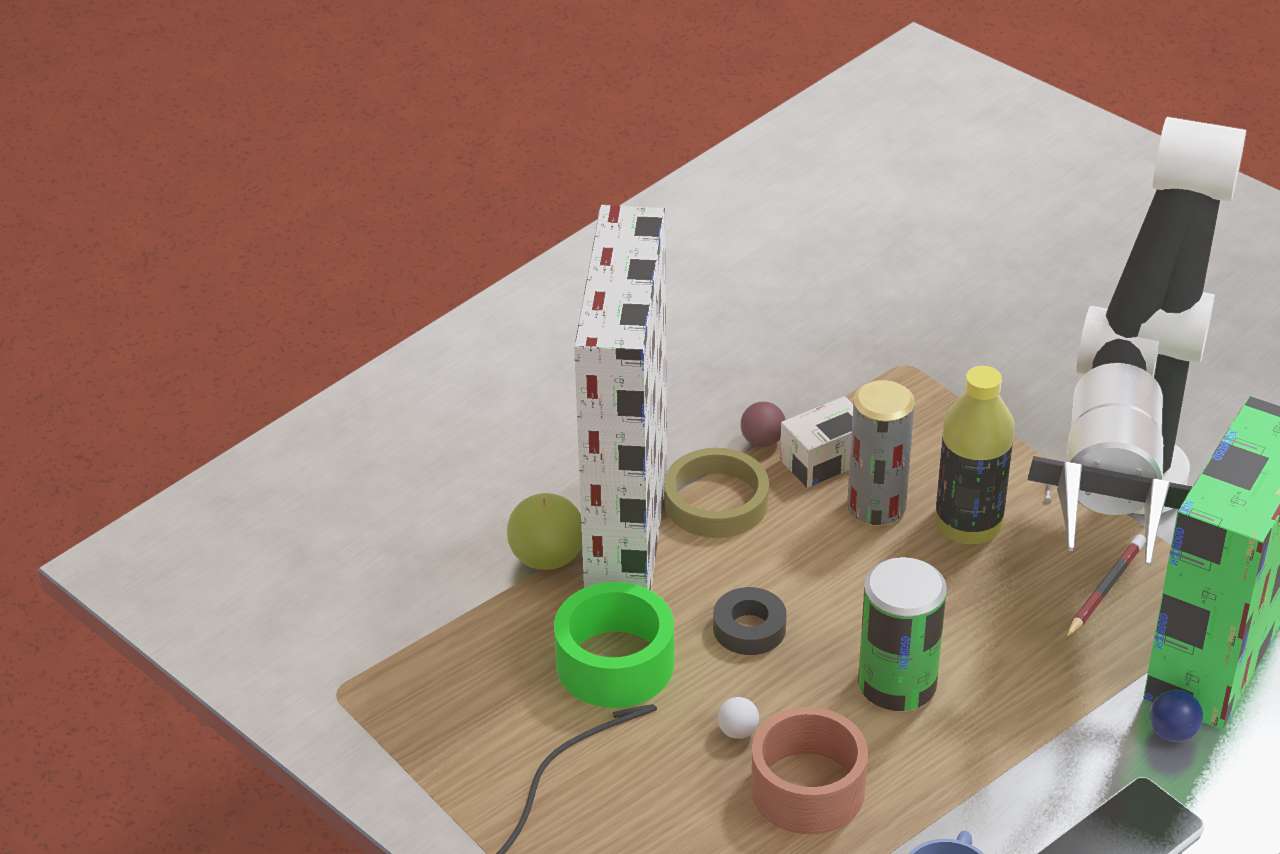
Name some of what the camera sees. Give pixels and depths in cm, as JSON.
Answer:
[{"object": "can", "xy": [880, 452], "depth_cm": 210.0}]

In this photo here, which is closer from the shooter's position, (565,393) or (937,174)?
(565,393)

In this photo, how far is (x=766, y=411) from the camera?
87.41 inches

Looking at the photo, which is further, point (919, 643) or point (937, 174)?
point (937, 174)

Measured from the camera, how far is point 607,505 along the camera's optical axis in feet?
6.558

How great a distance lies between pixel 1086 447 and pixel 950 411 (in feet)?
0.597

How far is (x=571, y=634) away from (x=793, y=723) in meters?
0.215

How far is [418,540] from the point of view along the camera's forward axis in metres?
2.159

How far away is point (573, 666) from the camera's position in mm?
1989

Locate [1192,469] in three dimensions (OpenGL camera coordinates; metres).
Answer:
(0.510, -0.039, -2.216)

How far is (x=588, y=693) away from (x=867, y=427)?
339 millimetres

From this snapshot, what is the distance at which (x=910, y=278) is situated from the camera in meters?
2.437

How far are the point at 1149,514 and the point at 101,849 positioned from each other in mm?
1346

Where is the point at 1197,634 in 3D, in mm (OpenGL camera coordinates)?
(447, -166, -1927)

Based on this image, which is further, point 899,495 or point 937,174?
point 937,174

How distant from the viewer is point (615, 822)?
1912 millimetres

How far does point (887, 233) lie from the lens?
8.186 feet

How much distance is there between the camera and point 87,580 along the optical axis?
212.7 cm
